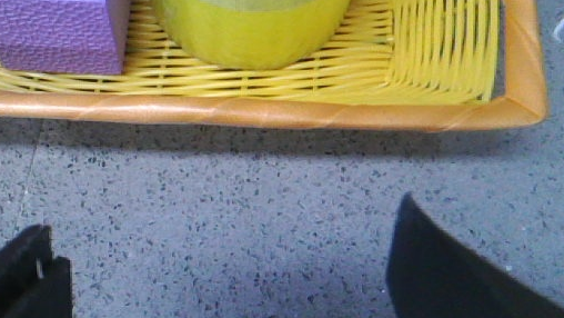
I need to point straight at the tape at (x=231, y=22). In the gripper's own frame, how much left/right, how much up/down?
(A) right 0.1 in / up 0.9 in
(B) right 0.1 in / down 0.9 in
A

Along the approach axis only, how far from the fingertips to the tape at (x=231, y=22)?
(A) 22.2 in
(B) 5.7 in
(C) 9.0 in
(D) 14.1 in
B

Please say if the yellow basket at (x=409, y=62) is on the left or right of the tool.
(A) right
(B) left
A

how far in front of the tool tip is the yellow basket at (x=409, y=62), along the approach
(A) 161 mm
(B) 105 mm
A

